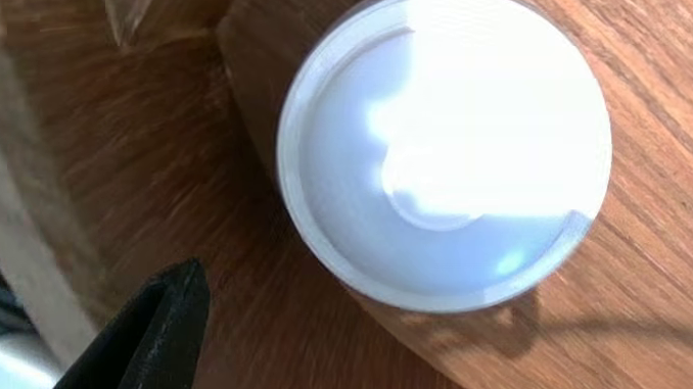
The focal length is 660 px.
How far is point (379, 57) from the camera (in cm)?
14.5
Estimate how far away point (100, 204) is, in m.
0.126
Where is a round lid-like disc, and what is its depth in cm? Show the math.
Pixel: (444, 146)
Edge pixels: (320, 39), (566, 259)
Size in pixels = √((566 − 320)² + (259 − 39)²) = 330 px
Real size ≈ 7.7 cm
Depth = focal length × real size ÷ size in pixels = 660 × 7.7 ÷ 330 = 15.4 cm
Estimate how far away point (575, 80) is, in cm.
14.4
